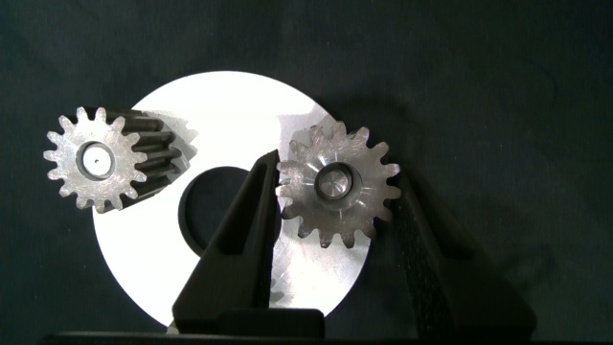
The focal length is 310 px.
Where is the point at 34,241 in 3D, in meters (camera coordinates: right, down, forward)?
(-0.143, 0.036, 0.162)

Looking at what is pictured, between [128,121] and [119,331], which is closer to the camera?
[128,121]

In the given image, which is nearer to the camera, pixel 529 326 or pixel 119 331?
pixel 529 326

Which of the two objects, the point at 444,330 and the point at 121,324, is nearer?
the point at 444,330

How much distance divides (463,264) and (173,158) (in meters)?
0.119

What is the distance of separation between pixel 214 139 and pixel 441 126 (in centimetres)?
10.2

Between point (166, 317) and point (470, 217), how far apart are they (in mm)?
159

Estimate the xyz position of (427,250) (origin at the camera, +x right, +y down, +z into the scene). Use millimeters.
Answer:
(31, 20, 79)

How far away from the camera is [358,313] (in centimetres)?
15.9

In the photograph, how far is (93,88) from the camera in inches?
5.74

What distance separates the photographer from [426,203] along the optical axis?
0.309ft

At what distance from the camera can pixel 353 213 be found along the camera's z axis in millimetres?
104

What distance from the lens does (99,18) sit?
0.141 metres

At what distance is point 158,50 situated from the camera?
0.465 ft

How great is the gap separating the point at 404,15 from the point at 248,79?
73 mm

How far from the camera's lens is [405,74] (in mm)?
138

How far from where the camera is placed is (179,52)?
14.1cm

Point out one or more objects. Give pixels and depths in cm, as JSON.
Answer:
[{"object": "larger gear", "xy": [337, 183], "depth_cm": 10.8}]
